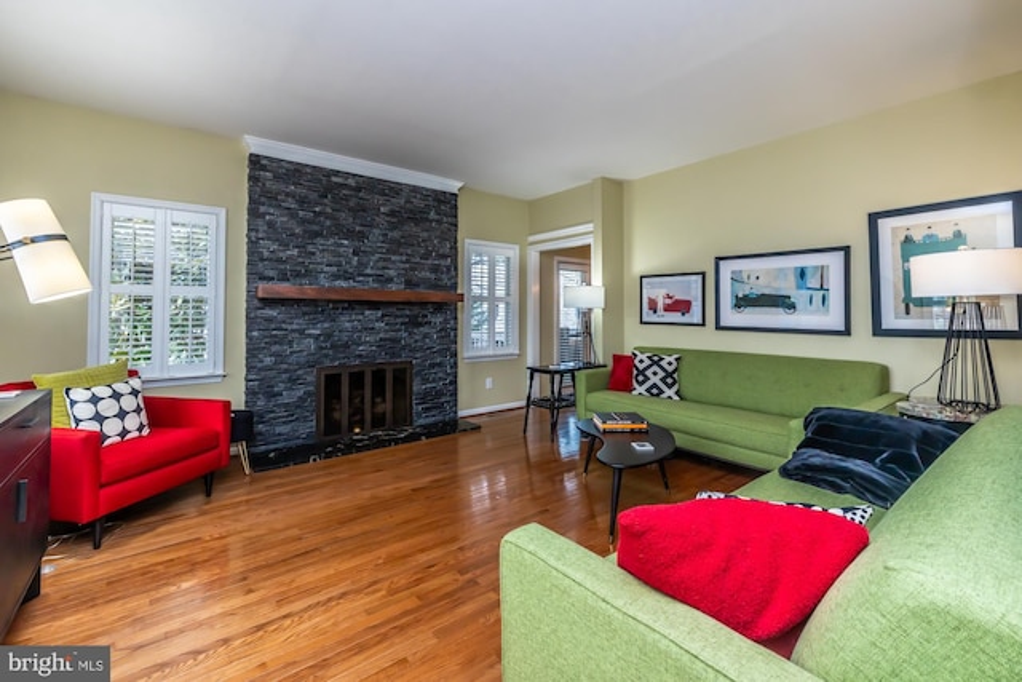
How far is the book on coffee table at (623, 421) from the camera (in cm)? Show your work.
Endpoints: (593, 422), (648, 422)
Real span ≈ 35.0 cm
Span in the image = 648 - 593 = 55 px
Focal length ≈ 450 px
Distance = focal length * real span / span in the image = 450 * 35.0 / 55 = 286.4 cm
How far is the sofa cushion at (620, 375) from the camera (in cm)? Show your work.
Endpoints: (623, 353), (619, 391)
Real span ≈ 36.3 cm
Span in the image = sqrt((623 - 619)^2 + (391 - 353)^2) = 38 px
Distance = focal length * real span / span in the image = 450 * 36.3 / 38 = 429.9 cm
